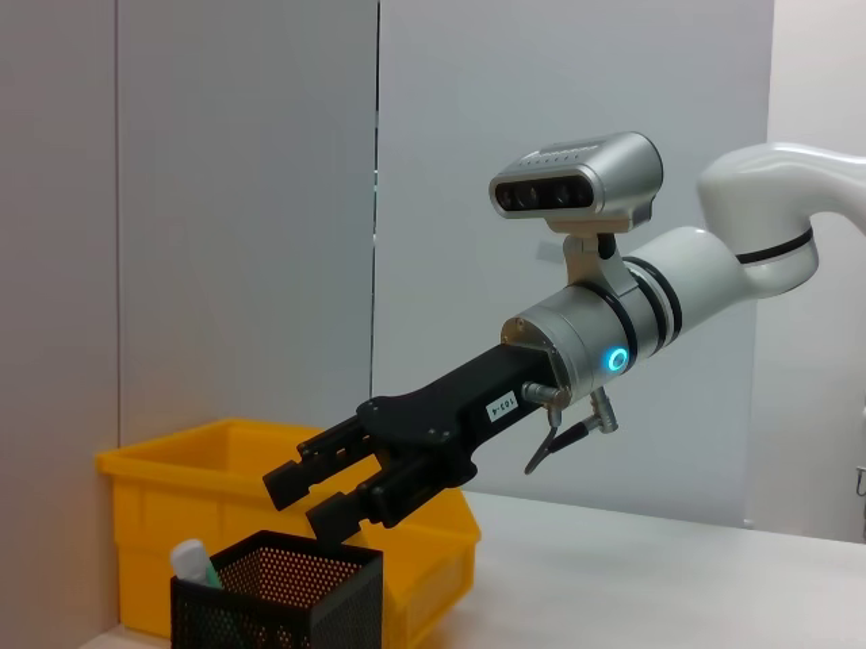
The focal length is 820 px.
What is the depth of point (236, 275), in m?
0.670
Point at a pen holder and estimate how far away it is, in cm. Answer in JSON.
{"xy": [320, 614], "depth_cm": 34.6}
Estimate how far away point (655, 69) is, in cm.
81.3
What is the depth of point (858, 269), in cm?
231.5
